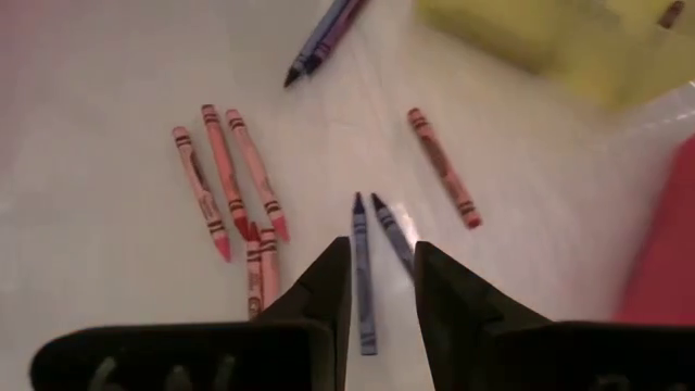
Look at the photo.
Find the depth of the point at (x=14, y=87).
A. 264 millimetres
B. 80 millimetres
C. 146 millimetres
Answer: A
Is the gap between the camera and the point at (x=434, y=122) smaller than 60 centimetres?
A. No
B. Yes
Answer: B
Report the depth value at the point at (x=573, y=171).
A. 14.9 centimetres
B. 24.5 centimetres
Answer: B
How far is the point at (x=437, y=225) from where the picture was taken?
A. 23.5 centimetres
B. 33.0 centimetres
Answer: A
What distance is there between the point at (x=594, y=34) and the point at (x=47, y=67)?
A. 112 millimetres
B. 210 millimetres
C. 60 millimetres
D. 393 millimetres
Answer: D
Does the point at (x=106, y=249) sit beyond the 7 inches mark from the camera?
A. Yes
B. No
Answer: A
